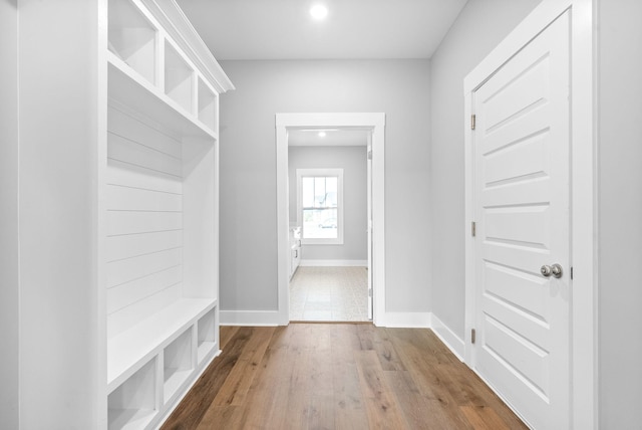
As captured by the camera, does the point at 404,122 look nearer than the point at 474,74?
No

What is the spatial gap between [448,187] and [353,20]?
1554 mm

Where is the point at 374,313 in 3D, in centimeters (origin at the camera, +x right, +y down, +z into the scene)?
(53, 98, 331)

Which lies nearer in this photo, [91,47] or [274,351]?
[91,47]

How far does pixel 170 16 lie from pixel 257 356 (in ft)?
7.50

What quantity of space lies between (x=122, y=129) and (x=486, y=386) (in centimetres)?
266

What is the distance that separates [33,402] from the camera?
1267 millimetres

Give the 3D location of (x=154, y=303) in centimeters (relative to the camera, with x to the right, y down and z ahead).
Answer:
(-108, 58, 217)

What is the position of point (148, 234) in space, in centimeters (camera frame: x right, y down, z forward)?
(-108, 12, 209)

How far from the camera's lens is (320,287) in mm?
5059

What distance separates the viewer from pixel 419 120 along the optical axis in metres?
3.29

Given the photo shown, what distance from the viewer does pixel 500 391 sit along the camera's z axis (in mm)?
1996

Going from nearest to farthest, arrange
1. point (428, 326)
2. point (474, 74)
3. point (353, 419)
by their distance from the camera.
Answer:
point (353, 419) → point (474, 74) → point (428, 326)

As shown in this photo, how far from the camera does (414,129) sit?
3.29 metres

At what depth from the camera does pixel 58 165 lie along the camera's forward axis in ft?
4.11

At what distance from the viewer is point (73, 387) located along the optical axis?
125 cm

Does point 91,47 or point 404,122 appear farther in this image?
point 404,122

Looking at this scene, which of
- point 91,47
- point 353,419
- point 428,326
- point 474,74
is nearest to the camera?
point 91,47

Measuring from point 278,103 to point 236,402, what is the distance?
8.41 feet

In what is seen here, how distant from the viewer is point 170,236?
2371 millimetres

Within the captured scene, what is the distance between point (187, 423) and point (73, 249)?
1.09 meters

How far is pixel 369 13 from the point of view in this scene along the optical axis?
2596 millimetres

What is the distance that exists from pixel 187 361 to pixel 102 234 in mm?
1235
